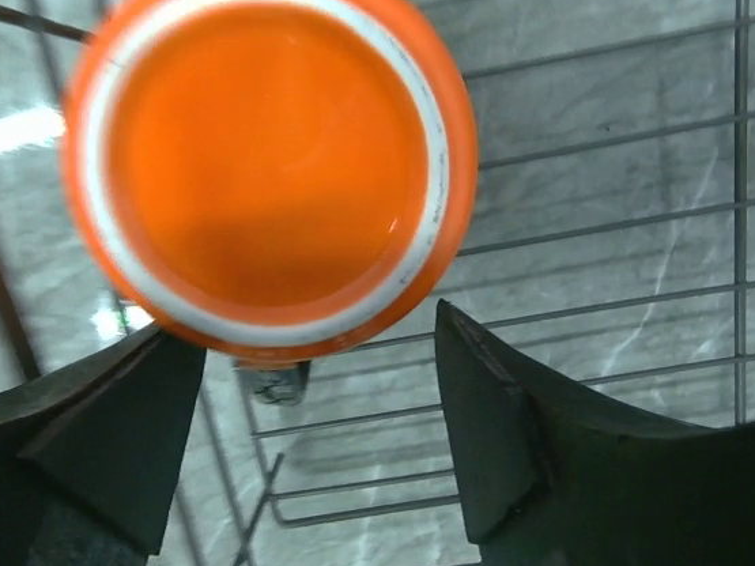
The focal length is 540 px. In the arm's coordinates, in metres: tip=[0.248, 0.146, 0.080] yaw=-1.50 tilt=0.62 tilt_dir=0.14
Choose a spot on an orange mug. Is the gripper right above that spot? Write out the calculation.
Orange mug: pixel (270, 144)
Going straight down, the gripper lands at: (318, 318)
Gap right in the picture ~ -0.005 m
Gap up in the picture ~ 0.049 m
Picture right, in the arm's axes = (cos(yaw), sin(yaw)) = (cos(-1.50), sin(-1.50)) = (0.071, -0.997)
Picture up, in the arm's axes = (-sin(yaw), cos(yaw)) = (0.997, 0.071)
Move = gap right * picture right + gap up * picture up = -0.005 * (0.071, -0.997) + 0.049 * (0.997, 0.071) = (0.048, 0.008) m
Goal = tip + move = (0.248, 0.146) + (0.048, 0.008) = (0.296, 0.154) m
Length of the move = sqrt(0.048**2 + 0.008**2) = 0.049 m
Lined up (within 0.02 m)? 0.049 >= 0.02, so no
